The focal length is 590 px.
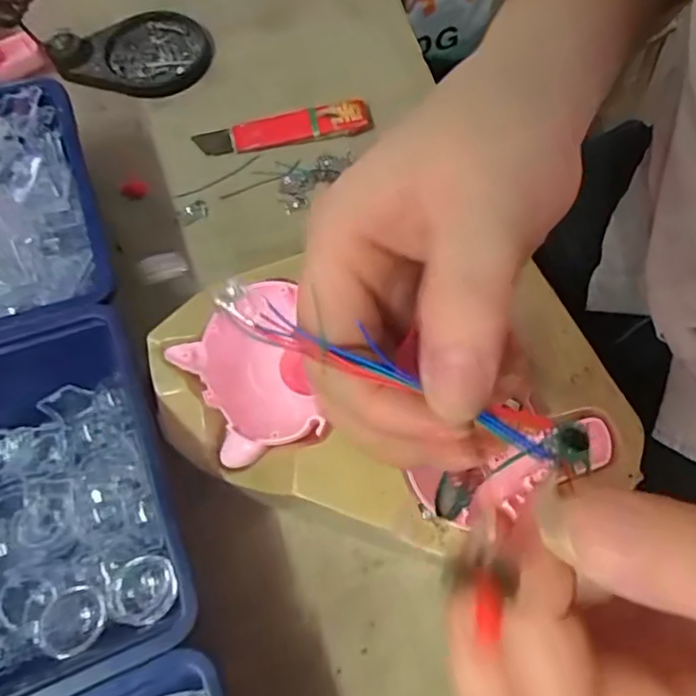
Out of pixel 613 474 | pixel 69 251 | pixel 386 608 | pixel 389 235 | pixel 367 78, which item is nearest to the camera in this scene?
pixel 389 235

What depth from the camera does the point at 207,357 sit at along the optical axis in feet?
0.882

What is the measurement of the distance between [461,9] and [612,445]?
76.3 centimetres

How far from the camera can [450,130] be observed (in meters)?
0.143

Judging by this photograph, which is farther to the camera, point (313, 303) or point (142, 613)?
point (142, 613)

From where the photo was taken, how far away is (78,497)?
27.9cm

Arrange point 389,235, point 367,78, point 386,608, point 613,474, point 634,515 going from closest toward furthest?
point 634,515
point 389,235
point 613,474
point 386,608
point 367,78

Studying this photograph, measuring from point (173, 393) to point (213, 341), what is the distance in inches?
1.09

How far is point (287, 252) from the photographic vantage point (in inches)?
13.44

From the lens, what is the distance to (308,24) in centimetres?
39.0

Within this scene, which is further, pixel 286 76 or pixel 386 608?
pixel 286 76

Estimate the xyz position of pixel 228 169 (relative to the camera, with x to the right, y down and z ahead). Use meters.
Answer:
(-0.069, -0.110, 0.364)

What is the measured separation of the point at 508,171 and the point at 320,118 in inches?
10.10

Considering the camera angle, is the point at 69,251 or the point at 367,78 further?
the point at 367,78

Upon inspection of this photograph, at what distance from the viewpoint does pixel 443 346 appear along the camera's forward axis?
126mm

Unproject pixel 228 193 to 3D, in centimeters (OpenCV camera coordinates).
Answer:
(-6.7, -9.3, 35.7)

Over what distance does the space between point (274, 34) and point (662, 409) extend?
0.343 metres

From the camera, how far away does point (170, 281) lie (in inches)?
13.98

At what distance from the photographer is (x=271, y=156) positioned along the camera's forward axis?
36.1 cm

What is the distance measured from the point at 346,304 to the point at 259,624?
0.189 metres

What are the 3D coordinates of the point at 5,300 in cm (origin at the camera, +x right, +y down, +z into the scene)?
(-15.4, -2.3, 29.5)

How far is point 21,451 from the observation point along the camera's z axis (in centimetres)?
30.4

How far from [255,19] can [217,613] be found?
363 millimetres
